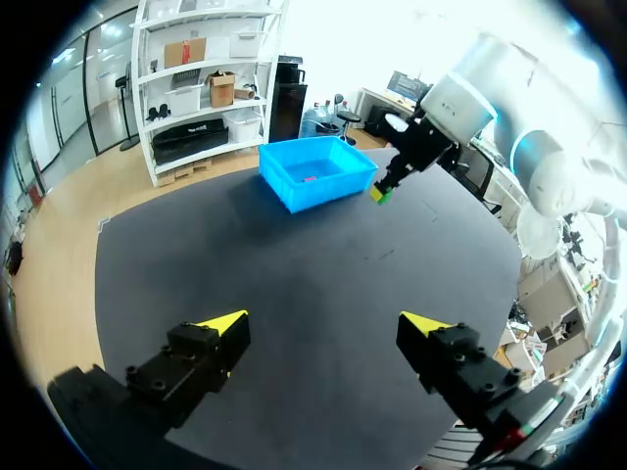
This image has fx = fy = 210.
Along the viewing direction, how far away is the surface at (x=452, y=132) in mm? 205
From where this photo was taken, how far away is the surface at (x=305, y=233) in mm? 369
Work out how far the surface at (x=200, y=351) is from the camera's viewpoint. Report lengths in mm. 61
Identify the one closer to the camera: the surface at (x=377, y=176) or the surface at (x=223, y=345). surface at (x=223, y=345)
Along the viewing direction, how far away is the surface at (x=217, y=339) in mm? 71
